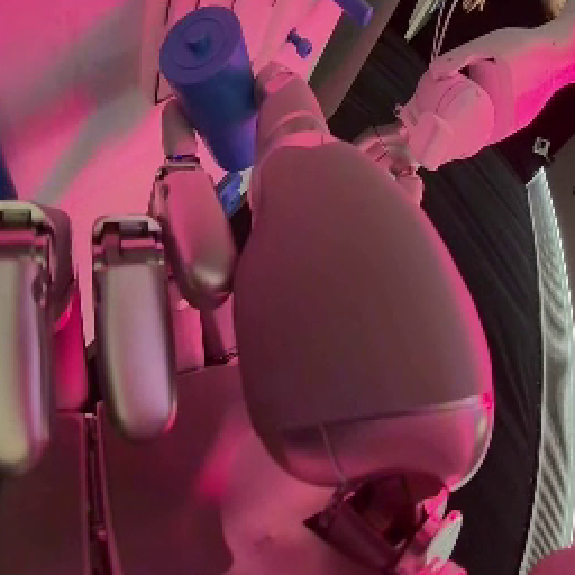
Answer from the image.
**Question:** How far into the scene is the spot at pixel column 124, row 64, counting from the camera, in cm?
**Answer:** 10.2

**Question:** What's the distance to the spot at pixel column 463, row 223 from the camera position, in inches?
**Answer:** 61.3

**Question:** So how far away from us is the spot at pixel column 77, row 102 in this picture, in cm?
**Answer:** 9.5

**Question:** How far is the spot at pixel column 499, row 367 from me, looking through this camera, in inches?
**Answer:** 52.3

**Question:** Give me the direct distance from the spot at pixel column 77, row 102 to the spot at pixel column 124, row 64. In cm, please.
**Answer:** 2.5

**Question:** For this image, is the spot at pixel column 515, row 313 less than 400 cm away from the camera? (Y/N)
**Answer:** Y

